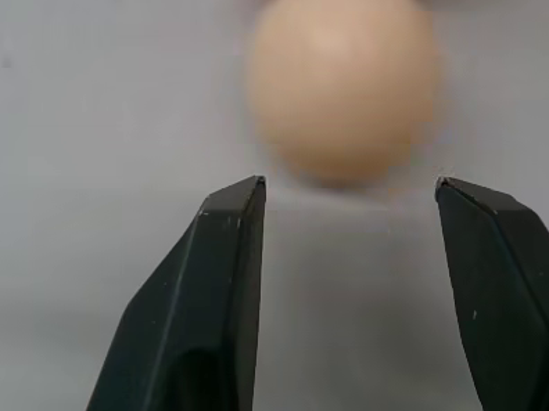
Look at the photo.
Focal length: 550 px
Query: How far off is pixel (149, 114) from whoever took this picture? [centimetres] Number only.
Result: 12.8
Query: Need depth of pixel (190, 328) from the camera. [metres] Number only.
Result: 0.064
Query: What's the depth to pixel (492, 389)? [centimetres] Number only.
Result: 7.5
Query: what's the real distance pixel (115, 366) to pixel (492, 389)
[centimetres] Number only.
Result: 5.0
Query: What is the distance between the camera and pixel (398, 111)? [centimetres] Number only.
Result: 9.2
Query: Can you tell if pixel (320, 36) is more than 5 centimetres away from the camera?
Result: Yes
